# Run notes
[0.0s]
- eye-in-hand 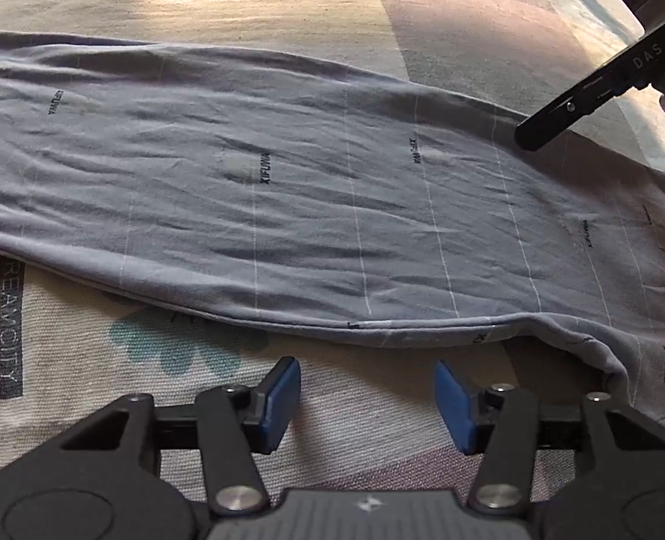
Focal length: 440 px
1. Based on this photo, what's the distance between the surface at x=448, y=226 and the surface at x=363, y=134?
6.7 centimeters
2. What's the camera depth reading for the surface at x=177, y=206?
18.4 centimeters
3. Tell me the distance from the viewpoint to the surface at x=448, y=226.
21.6 centimeters
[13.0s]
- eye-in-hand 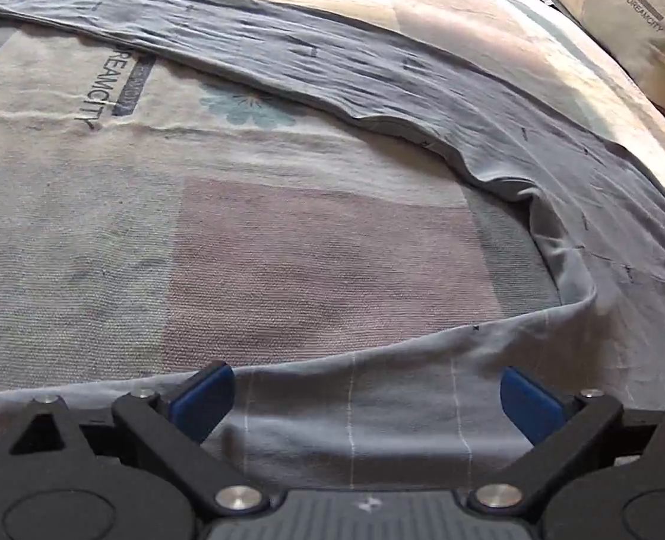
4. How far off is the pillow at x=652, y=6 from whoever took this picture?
57.5 centimeters
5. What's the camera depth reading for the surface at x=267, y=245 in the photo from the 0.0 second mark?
18.7 centimeters
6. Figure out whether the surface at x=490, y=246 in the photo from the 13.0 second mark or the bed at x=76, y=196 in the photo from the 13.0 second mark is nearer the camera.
the bed at x=76, y=196 in the photo from the 13.0 second mark
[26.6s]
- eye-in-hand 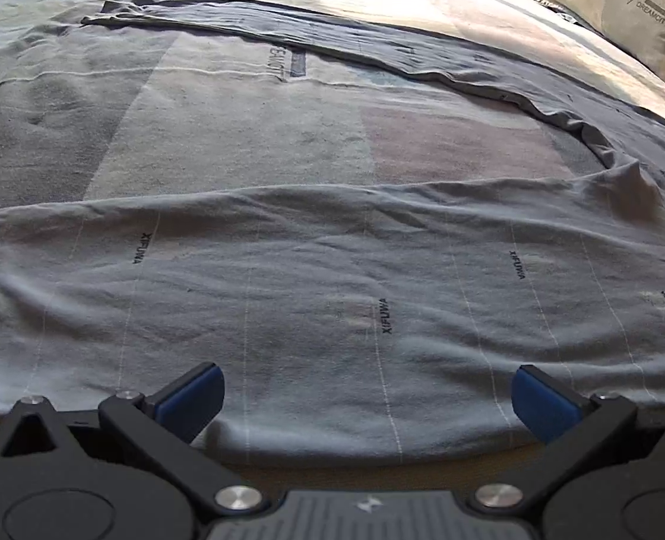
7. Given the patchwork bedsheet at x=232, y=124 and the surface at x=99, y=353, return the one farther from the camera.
the patchwork bedsheet at x=232, y=124
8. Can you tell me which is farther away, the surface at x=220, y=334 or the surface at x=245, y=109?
the surface at x=245, y=109
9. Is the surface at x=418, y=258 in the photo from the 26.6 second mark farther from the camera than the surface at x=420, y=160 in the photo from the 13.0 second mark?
no
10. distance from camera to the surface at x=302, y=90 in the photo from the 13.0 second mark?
28.7 centimeters
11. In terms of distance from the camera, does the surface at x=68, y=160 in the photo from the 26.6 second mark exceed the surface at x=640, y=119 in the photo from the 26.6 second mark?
no
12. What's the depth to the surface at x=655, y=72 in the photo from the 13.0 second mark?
61.2 centimeters
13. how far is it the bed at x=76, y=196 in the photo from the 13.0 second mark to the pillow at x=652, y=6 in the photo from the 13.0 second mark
96.1 centimeters
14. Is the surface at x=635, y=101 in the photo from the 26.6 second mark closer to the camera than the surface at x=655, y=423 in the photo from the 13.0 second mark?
no
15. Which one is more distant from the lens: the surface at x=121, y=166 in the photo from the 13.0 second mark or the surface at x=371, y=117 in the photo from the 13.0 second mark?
the surface at x=371, y=117 in the photo from the 13.0 second mark
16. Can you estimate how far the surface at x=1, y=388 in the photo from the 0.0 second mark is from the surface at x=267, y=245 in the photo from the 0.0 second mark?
12.9 centimeters
